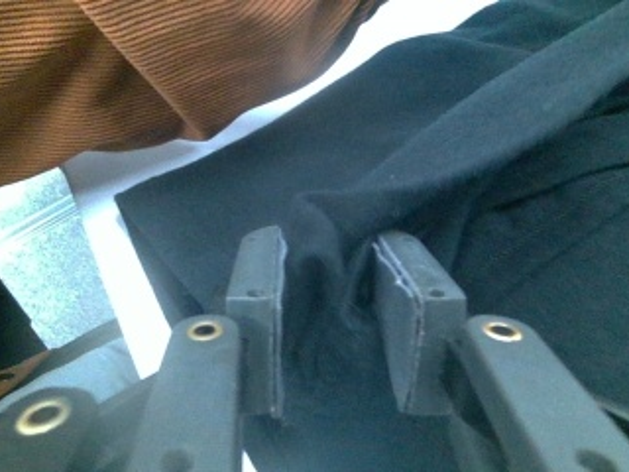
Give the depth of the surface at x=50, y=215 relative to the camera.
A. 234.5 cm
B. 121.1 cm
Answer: B
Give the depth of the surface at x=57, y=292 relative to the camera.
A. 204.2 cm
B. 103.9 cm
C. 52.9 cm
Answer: B
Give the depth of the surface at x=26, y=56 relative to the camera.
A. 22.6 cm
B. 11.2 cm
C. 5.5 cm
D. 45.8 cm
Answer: B
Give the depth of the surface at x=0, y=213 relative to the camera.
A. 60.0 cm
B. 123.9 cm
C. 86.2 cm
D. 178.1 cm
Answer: B
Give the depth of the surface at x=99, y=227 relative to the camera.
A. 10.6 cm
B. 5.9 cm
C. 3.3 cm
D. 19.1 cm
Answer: D
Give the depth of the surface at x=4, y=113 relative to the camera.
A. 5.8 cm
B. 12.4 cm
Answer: B
